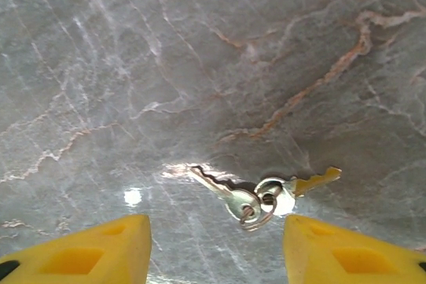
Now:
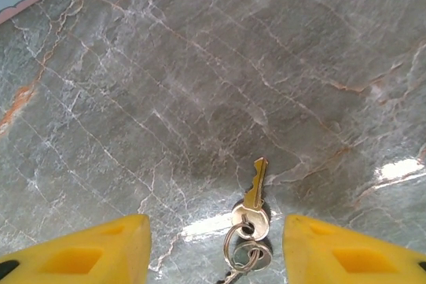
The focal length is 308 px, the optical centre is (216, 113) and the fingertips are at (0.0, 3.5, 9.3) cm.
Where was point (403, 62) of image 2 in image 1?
[278, 30]
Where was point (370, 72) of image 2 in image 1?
[249, 32]
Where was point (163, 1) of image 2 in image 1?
out of view
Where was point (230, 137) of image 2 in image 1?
[130, 59]
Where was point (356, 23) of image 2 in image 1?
out of view
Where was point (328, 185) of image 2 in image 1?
[197, 124]
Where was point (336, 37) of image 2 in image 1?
out of view
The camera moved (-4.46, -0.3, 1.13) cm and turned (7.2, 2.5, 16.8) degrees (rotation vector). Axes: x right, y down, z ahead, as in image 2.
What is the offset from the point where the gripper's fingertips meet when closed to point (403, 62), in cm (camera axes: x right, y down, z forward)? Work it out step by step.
Same point in image 1: (278, 30)
Lens distortion: small
With the camera's turn undone = (278, 30) rotated by (-7.2, -2.5, -16.8) degrees = (243, 58)
Shift in x = 243 - 403 = -160 px
Pixels from centre = 243 - 216 = 27 px
Depth = (focal length · move right - pixels from centre · move ahead) / shift = (308 · (-4.46) - 27 · 1.13) / (-160) = (-1373.68 - 30.51) / (-160) = -1404.19 / (-160) = 8.8 cm
Right of the camera = (x - centre x) · depth / focal length = (403 - 216) · 8.8 / 308 = 5.3 cm
Down from the camera = (y - centre y) · depth / focal length = (62 - 113) · 8.8 / 308 = -1.5 cm
From the fingertips = (right, down, depth) - fingertips = (5.3, -1.5, 8.8) - (0.0, 3.5, 9.3) = (5.3, -5.0, -0.5) cm
Is that point where the fingertips would close? no
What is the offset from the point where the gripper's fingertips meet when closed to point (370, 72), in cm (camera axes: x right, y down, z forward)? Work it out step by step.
Same point in image 1: (249, 32)
Lens distortion: small
With the camera's turn undone = (249, 32) rotated by (-7.2, -2.5, -16.8) degrees = (216, 68)
Shift in x = 216 - 370 = -154 px
Pixels from centre = 216 - 216 = 0 px
Depth = (focal length · move right - pixels from centre · move ahead) / shift = (308 · (-4.46) - 0 · 1.13) / (-154) = (-1373.68 - 0) / (-154) = -1373.68 / (-154) = 8.9 cm
Right of the camera = (x - centre x) · depth / focal length = (370 - 216) · 8.9 / 308 = 4.5 cm
Down from the camera = (y - centre y) · depth / focal length = (72 - 113) · 8.9 / 308 = -1.2 cm
From the fingertips = (right, down, depth) - fingertips = (4.5, -1.2, 8.9) - (0.0, 3.5, 9.3) = (4.5, -4.7, -0.4) cm
Is that point where the fingertips would close? no
